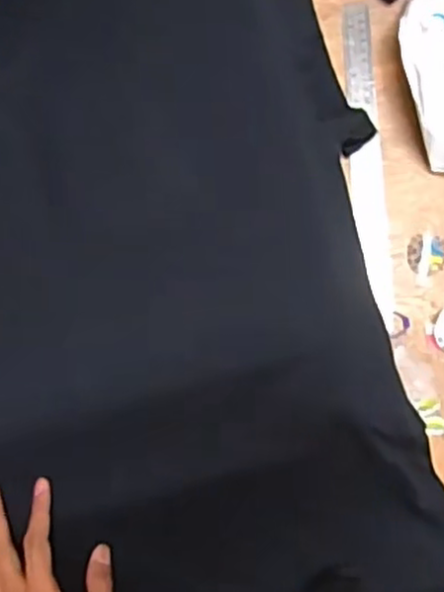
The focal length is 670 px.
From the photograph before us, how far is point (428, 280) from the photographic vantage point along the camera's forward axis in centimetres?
64.8

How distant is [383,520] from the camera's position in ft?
1.97

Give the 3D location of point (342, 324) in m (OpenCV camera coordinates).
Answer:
(0.106, 0.025, 0.594)

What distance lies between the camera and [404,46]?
0.62 m

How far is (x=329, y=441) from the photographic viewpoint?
606 millimetres

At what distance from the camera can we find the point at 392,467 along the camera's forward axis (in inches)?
23.36

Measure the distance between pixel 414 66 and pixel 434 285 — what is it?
0.675 feet

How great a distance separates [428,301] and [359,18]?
0.954 feet

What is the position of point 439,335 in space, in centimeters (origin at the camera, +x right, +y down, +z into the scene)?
(20.3, 3.6, 63.2)

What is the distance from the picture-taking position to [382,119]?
0.66 metres

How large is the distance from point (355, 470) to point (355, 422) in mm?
43

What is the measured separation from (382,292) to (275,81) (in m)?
0.22

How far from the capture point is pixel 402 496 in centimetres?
60.0

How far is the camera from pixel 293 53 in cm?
59.1

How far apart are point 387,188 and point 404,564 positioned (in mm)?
344

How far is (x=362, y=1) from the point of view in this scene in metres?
0.67

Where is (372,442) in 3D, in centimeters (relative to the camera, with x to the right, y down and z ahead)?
(13.1, 12.7, 59.4)

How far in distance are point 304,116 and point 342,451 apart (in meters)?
0.30
